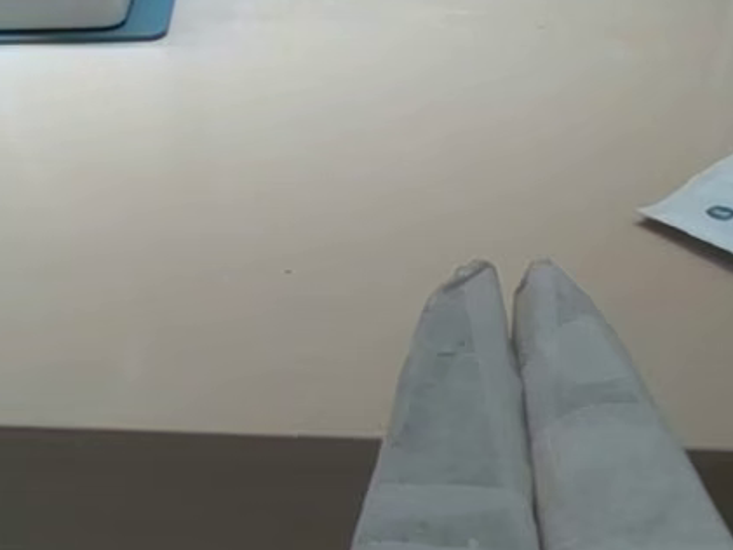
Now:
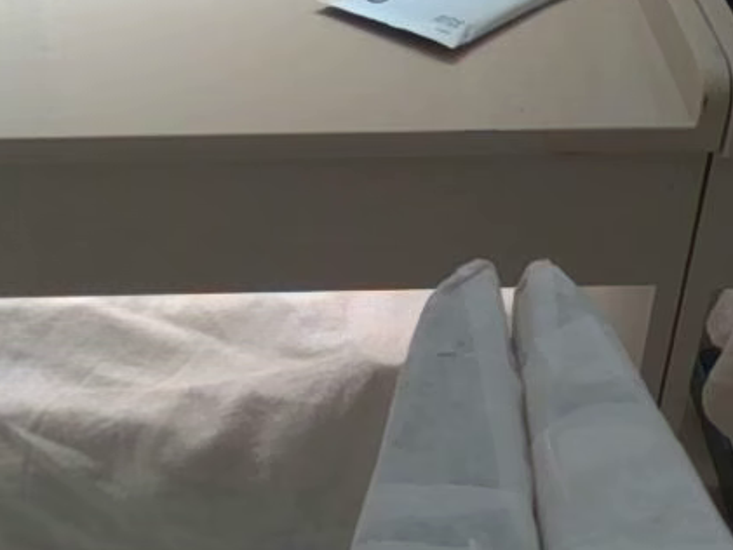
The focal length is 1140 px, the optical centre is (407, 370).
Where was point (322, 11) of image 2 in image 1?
[644, 225]
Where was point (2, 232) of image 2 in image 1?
[236, 535]
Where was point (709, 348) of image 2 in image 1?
out of view
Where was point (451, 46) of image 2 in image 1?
out of view
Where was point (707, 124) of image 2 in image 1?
out of view
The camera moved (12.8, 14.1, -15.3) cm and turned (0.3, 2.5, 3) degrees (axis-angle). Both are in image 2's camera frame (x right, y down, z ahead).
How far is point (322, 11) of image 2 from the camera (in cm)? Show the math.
In image 1: (644, 225)
Lens distortion: small
Corrected for the turn = (644, 225) rotated by (-0.3, -2.5, -3) degrees = (585, 221)
Shift in x = 585 - 322 = 263 px
Pixels from centre = 585 - 407 = 178 px
Depth = (focal length * move right - pixels from centre * move ahead) / shift = (1140 * 12.8 - 178 * (-15.3)) / 263 = (14592 - (-2723.4)) / 263 = 17315.4 / 263 = 65.8 cm
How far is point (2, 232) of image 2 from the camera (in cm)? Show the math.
In image 1: (236, 535)
Lens distortion: small
Corrected for the turn = (236, 535) rotated by (-0.3, -2.5, -3) degrees = (194, 552)
Shift in y = 552 - 232 = 320 px
Pixels from centre = 552 - 370 = 182 px
Depth = (focal length * move down - pixels from centre * move ahead) / shift = (1140 * 14.1 - 182 * (-15.3)) / 320 = (16074 - (-2784.6)) / 320 = 18858.6 / 320 = 58.9 cm
